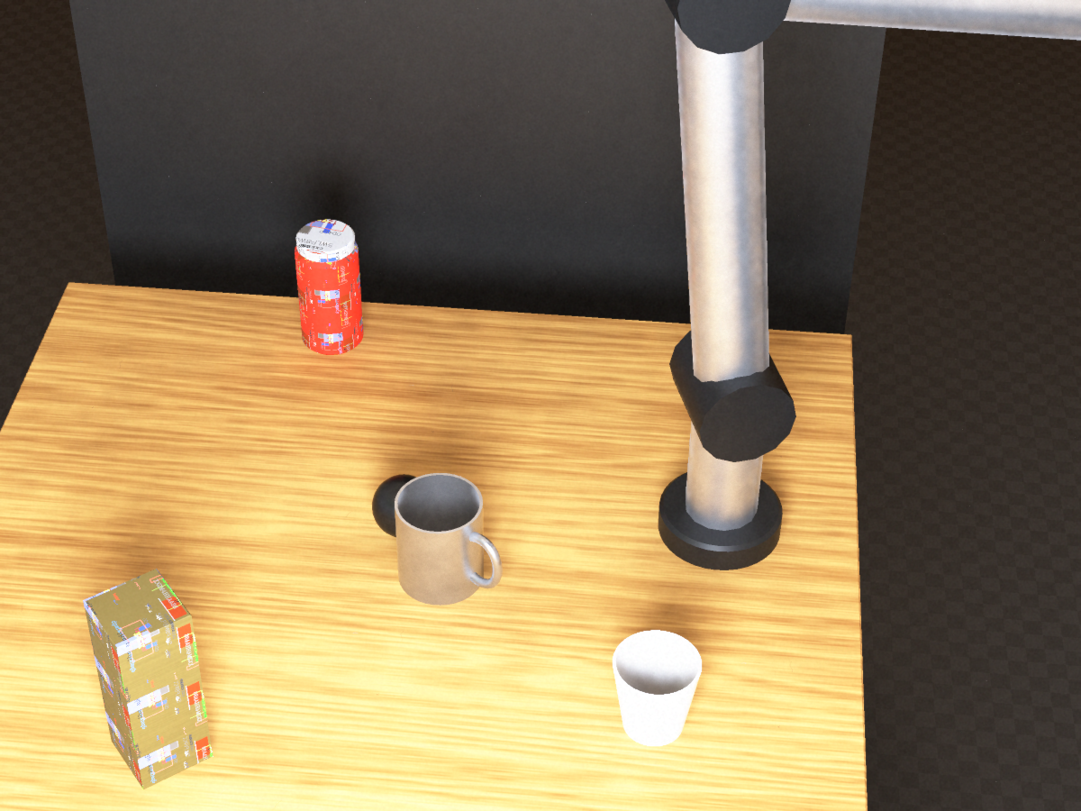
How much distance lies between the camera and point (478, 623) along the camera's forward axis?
6.593 feet

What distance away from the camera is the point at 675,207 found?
2.503 metres

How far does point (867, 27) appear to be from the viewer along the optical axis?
2.314 m

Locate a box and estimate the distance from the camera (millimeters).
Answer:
(149, 677), 1765 millimeters

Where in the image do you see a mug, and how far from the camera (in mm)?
[446, 553], 1981 mm

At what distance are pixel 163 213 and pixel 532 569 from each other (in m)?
0.820

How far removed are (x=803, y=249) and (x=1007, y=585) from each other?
723 mm

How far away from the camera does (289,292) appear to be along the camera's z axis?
8.698 ft

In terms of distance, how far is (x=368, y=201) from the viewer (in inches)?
100.10

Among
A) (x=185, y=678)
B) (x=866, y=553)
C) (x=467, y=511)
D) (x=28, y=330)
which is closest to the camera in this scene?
(x=185, y=678)

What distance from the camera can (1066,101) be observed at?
3.968 metres

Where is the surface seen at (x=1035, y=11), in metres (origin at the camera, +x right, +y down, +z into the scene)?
(0.428, -0.341, 1.731)

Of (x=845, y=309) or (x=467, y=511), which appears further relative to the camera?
(x=845, y=309)

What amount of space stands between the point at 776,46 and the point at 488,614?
30.74 inches

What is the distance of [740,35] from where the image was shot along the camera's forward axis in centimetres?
165.9

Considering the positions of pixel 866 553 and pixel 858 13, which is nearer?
pixel 858 13

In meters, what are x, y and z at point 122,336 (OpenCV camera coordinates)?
(-0.492, -0.081, 2.353)

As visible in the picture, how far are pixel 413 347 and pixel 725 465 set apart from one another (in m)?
0.492

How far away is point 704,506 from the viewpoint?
205.2 centimetres
